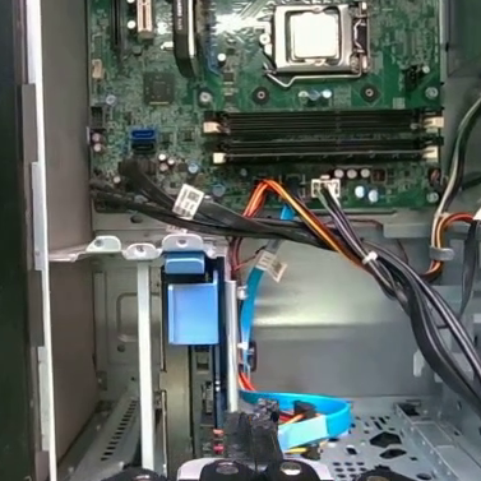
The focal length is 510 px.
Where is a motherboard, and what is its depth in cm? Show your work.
Location: (262, 50)
Edge pixels: (91, 66), (439, 66)
Size in the image = 439 - 91 = 348 px
Real size ~ 24.1 cm
Depth = focal length * real size / size in the image = 510 * 24.1 / 348 = 35.3 cm
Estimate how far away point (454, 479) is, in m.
0.261
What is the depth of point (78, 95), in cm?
33.4
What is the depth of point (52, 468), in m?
0.211
